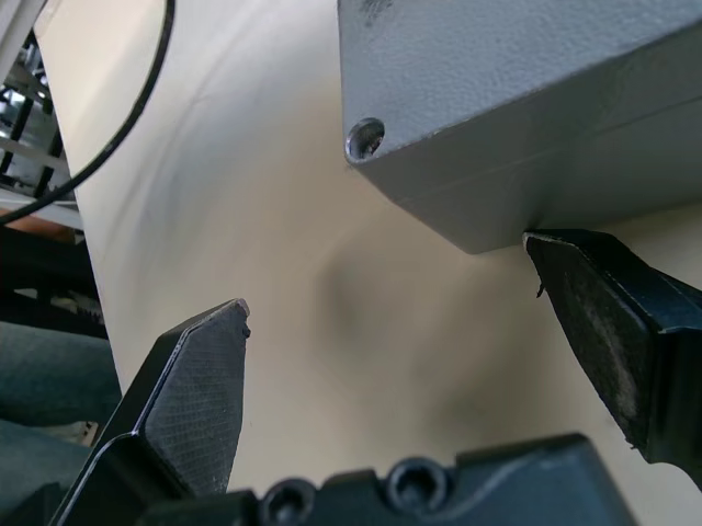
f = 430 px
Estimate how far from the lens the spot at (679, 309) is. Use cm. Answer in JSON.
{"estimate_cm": 6.2}
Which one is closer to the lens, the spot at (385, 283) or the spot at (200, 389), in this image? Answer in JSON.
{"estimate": "spot at (200, 389)"}
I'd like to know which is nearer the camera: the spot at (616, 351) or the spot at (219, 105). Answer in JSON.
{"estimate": "spot at (616, 351)"}
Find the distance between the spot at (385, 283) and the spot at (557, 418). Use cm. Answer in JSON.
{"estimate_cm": 5.4}
